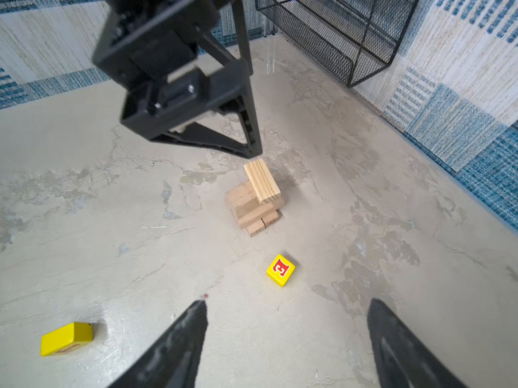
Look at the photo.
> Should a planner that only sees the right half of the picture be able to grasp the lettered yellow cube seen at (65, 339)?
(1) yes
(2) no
2
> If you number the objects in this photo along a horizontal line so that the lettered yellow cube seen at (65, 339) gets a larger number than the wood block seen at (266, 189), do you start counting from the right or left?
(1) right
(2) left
1
